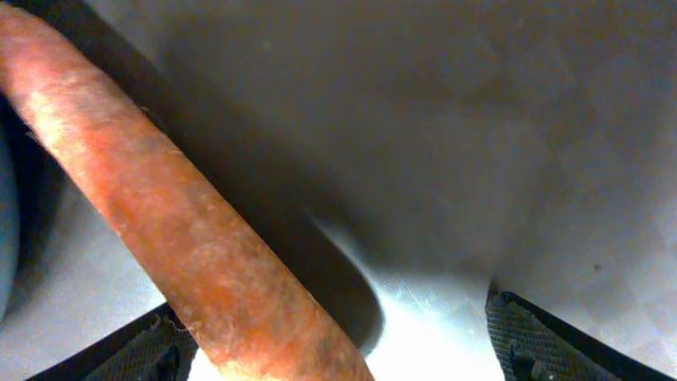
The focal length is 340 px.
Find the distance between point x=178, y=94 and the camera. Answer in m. 0.087 m
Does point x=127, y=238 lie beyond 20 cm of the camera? No
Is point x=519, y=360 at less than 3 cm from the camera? No
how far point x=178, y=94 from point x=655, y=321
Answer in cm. 14.1 cm
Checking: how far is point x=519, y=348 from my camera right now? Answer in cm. 8.0 cm
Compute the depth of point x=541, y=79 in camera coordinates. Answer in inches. 3.1 in
